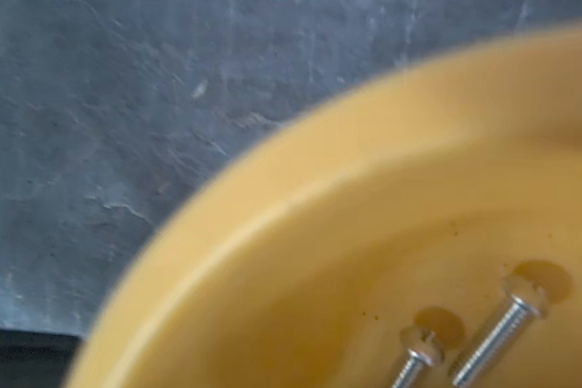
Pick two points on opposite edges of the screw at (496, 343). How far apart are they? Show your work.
True size ≈ 2.3 cm
Edges: (470, 387), (533, 283)
Size in pixels = √((533 - 470)² + (387 - 283)²) = 122 px
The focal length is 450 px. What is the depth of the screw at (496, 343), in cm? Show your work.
Distance from the camera = focal length × true size / size in pixels = 450 × 2.3 / 122 = 8.5 cm
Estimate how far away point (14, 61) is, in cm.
13.4
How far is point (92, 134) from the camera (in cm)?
12.5
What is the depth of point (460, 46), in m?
0.091
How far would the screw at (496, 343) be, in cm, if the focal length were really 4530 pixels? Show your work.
Distance from the camera = focal length × true size / size in pixels = 4530 × 2.3 / 122 = 85.4 cm
